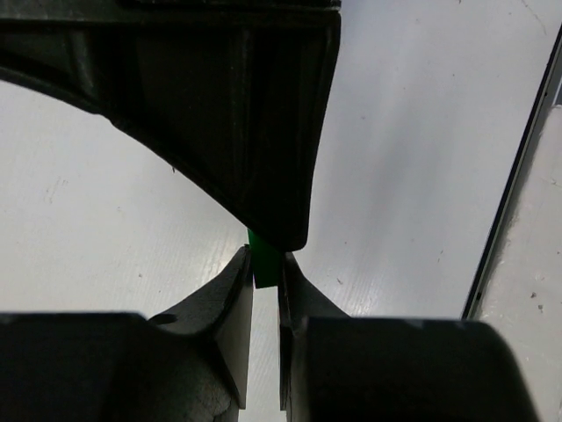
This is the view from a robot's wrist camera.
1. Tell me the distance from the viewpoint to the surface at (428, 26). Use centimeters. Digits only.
30
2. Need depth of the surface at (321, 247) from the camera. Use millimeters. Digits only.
304
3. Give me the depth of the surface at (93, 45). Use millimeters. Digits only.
76
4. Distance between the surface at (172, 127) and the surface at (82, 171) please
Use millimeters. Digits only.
270
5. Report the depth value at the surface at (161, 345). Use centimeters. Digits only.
4
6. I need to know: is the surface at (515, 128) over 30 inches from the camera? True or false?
False
